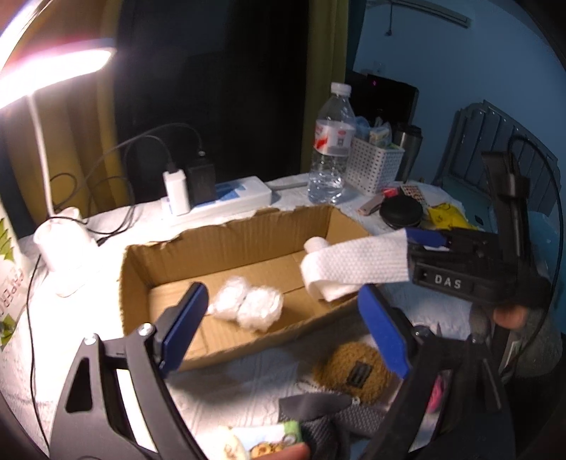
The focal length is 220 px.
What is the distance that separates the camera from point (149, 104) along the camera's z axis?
0.498 meters

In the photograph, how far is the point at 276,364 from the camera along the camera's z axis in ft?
0.587

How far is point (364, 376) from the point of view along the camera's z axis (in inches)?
5.52

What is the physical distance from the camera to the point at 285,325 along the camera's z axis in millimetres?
212

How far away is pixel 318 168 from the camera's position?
0.362m

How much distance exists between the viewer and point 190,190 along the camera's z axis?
30.7 cm

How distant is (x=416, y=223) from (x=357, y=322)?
22.4 centimetres

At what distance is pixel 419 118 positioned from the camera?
59.17 inches

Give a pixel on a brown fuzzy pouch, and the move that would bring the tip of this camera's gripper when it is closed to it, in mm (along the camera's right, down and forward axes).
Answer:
[354,368], offset (61, 82, 15)

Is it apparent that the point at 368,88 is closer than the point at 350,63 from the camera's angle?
No

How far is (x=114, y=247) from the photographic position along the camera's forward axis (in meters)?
0.260

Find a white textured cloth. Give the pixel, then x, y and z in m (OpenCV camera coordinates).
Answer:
(354, 265), at (0.070, 0.036, 0.195)

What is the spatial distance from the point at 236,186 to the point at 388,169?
1.064 feet

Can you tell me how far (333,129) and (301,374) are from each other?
1.085 ft

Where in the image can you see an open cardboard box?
[226,244]

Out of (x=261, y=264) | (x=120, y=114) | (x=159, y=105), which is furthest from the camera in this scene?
(x=159, y=105)

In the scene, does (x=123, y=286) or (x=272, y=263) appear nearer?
(x=123, y=286)

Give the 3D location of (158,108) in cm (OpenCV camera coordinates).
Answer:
(-38.7, -37.7, 52.8)

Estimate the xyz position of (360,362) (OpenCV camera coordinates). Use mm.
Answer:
(66, 112, 147)

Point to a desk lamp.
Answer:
(59, 244)

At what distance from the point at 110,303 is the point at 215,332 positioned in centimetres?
14.2
